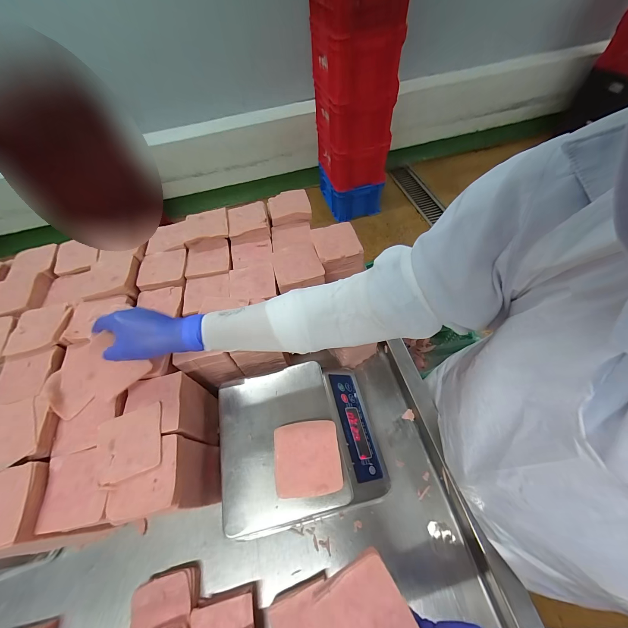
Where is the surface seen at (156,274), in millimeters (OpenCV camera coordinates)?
(-321, -81, 555)

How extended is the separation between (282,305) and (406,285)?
0.502 feet

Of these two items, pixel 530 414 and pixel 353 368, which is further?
pixel 353 368

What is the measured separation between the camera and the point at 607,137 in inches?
6.35

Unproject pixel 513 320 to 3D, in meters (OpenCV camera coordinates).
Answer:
(0.166, 0.005, 0.228)

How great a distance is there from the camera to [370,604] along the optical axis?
281 mm

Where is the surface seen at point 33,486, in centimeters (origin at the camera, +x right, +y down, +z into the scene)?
(-36.3, 22.4, 35.3)

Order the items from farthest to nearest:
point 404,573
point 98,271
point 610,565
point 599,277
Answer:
point 98,271 → point 404,573 → point 610,565 → point 599,277

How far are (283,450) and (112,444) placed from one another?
0.238m

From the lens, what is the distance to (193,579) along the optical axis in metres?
0.435

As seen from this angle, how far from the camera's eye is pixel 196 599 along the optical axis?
424mm

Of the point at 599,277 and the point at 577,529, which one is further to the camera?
the point at 577,529

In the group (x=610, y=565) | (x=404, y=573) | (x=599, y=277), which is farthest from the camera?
(x=404, y=573)

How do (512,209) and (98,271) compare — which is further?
(98,271)

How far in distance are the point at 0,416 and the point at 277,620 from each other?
0.499m

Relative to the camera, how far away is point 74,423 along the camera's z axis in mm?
403

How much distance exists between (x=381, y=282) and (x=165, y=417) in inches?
14.21

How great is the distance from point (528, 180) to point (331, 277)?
0.391 meters

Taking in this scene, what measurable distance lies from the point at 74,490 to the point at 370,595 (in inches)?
15.21

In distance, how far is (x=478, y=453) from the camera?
298mm

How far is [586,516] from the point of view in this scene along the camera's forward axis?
0.195 metres

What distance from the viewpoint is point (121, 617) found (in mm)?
432

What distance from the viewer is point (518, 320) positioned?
0.729ft
